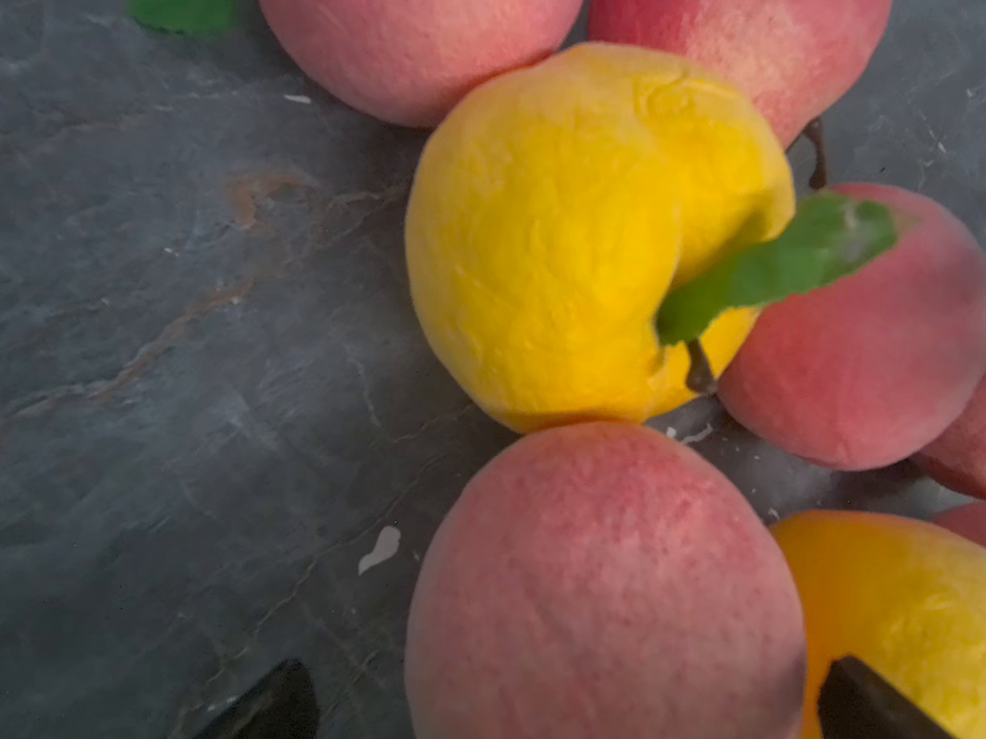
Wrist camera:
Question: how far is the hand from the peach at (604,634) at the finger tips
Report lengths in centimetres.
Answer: The peach at (604,634) is 2.8 cm away.

